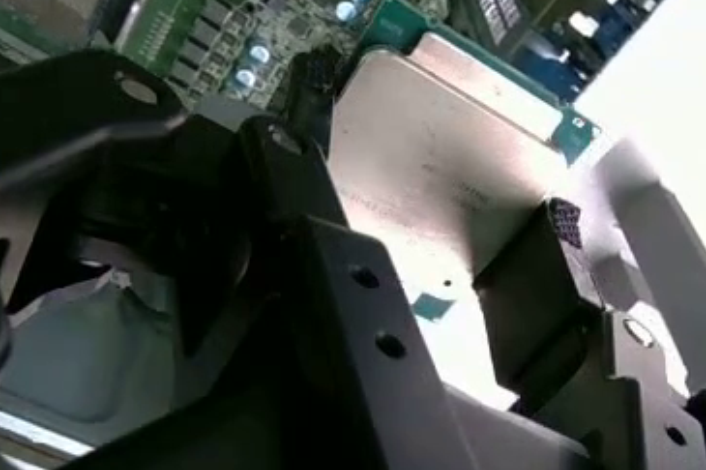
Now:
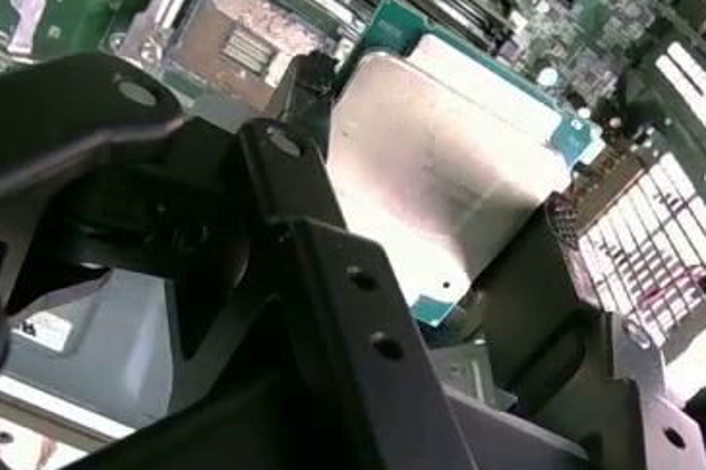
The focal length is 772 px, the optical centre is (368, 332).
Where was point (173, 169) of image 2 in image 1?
on the gripper
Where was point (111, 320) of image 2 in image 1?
out of view
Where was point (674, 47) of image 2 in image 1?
out of view
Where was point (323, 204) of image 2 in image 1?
on the gripper
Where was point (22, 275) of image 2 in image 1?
on the gripper
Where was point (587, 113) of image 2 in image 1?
hidden
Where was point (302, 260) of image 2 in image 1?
on the gripper
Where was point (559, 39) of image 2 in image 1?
out of view
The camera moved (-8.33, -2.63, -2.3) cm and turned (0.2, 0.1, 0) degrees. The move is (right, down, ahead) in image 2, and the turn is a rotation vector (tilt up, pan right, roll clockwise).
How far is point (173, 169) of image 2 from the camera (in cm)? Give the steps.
Match in image 1: it moves with the camera, so can't triangulate
Estimated depth ≈ 10.8 cm
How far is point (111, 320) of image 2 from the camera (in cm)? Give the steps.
Match in image 1: out of view, so can't triangulate
Estimated depth ≈ 30.7 cm
